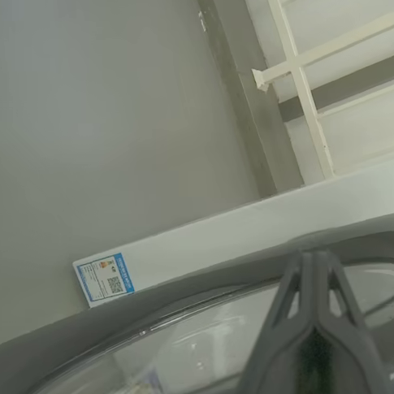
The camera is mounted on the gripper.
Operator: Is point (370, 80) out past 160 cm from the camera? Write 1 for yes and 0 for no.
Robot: 0
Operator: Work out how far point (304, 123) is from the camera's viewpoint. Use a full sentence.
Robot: Relative to the camera, point (304, 123) sits at a depth of 139.9 cm.
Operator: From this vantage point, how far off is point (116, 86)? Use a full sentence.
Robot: Point (116, 86) is at a depth of 104.7 cm.
